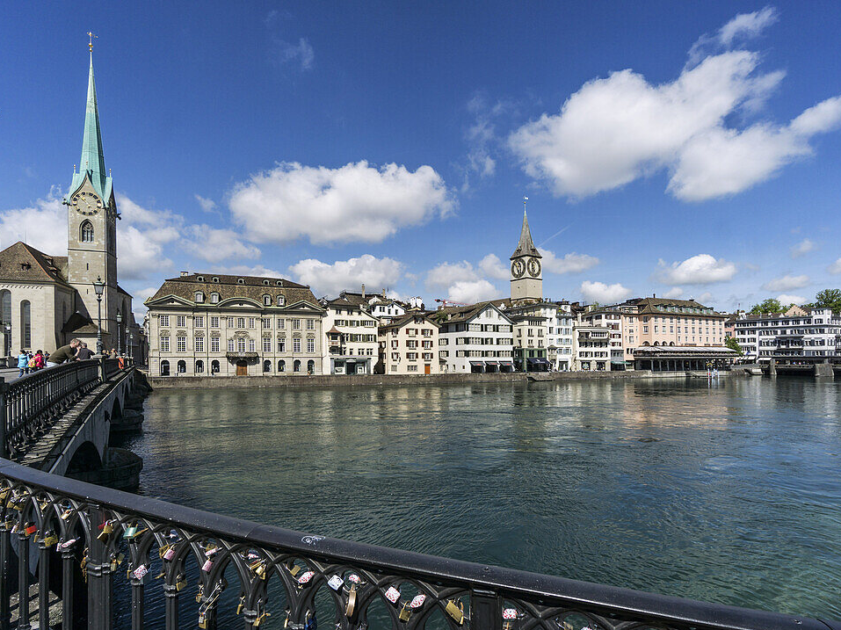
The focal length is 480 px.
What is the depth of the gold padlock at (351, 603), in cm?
199.7
